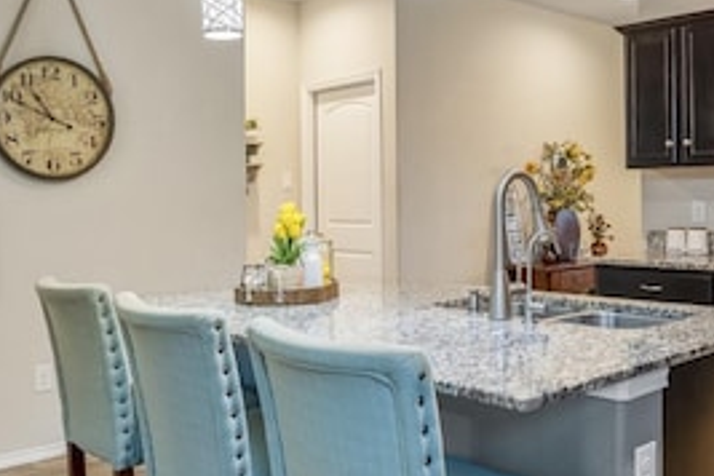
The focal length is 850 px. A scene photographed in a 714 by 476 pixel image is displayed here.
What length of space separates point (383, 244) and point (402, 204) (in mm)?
302

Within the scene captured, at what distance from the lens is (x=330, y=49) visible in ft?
19.7

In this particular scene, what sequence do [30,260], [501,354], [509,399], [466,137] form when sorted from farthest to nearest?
[466,137], [30,260], [501,354], [509,399]

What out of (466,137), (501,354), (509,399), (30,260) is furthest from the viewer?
(466,137)

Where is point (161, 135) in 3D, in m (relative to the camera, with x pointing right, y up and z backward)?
(-1.00, 0.54, -4.43)

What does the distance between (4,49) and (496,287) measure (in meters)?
2.72

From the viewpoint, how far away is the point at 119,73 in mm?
4274

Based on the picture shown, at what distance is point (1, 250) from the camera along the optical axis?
3.96 m

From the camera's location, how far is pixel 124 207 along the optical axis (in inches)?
170

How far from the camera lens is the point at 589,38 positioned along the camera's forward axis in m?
6.99

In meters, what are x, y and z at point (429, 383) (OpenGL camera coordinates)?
(0.12, -0.24, -1.39)

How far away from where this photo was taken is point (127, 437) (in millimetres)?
2412

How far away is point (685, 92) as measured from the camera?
4258mm

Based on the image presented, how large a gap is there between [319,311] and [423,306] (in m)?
0.32

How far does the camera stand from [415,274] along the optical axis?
565cm

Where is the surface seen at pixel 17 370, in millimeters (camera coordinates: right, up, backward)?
(-1540, -598, -4025)

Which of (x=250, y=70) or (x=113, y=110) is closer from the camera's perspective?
(x=113, y=110)

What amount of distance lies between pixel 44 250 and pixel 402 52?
8.46 ft

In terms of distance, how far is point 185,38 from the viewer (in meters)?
4.49

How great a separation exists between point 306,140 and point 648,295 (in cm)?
298

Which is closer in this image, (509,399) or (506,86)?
(509,399)

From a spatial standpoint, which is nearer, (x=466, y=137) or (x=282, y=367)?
(x=282, y=367)

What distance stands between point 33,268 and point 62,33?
1120 millimetres
